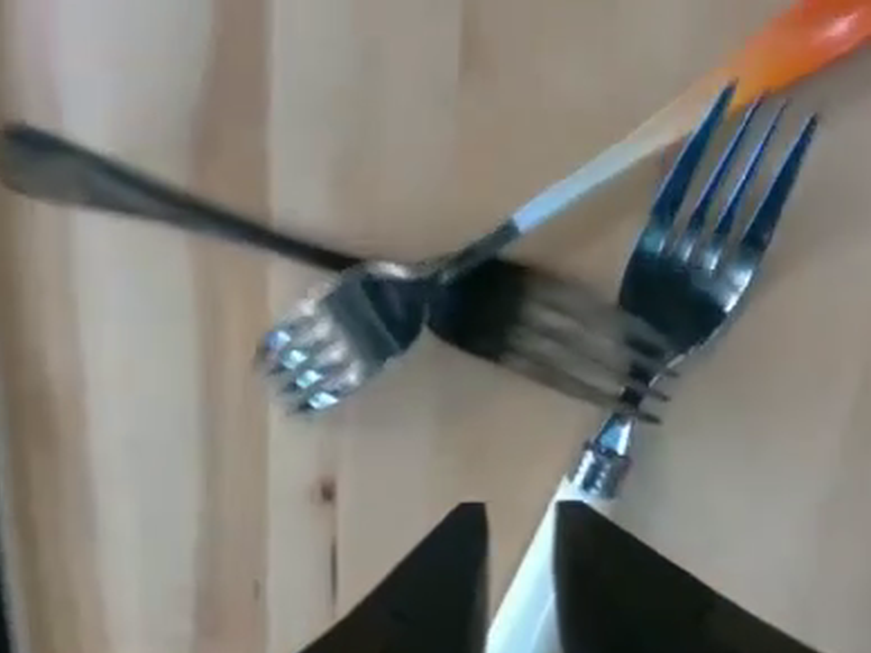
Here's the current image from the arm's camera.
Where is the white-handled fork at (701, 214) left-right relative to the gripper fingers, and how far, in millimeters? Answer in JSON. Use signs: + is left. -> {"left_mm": -35}
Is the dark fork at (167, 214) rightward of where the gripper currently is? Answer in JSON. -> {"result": false}
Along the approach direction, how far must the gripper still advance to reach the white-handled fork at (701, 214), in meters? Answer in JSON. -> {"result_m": 0.05}
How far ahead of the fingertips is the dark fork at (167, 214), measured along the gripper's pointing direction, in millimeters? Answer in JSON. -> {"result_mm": 79}
